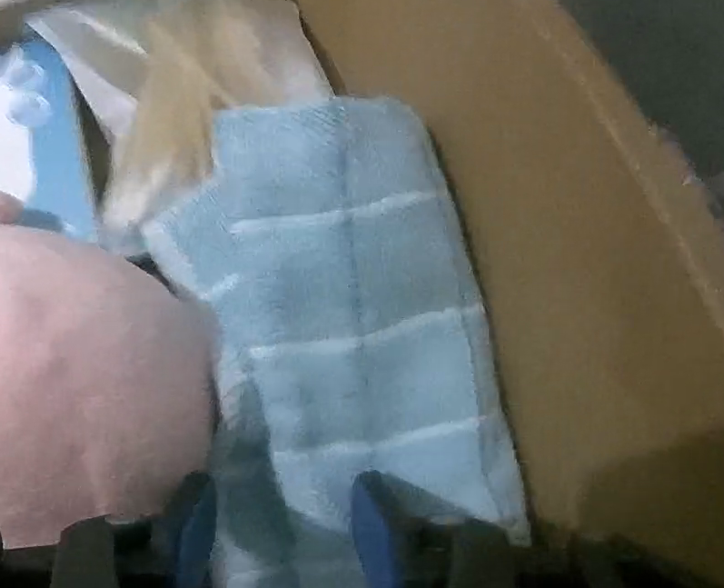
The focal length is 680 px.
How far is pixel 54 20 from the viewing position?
0.741 feet

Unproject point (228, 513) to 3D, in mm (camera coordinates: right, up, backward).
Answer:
(-30, -50, -145)

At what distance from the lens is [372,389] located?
150mm

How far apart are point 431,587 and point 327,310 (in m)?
0.075

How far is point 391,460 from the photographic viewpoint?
0.483ft

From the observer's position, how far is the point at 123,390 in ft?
0.446

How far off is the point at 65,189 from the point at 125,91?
0.152 feet

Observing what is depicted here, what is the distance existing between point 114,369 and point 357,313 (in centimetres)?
5.5

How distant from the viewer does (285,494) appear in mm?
144

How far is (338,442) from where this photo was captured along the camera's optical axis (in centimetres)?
14.7

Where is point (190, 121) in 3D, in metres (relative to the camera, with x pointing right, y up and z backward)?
(-0.057, 0.060, -0.220)

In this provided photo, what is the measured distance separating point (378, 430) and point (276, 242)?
0.157 ft

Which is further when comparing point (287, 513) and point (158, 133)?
point (158, 133)

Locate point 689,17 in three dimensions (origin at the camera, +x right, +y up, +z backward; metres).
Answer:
(0.458, 0.384, -0.804)

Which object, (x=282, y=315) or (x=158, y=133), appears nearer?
(x=282, y=315)

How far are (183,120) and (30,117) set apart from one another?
0.056 m

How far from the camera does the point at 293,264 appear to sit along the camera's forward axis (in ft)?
0.495

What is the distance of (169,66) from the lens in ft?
0.755

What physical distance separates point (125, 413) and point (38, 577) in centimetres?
6.0

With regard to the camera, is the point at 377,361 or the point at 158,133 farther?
the point at 158,133

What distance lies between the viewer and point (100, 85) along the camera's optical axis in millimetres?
222
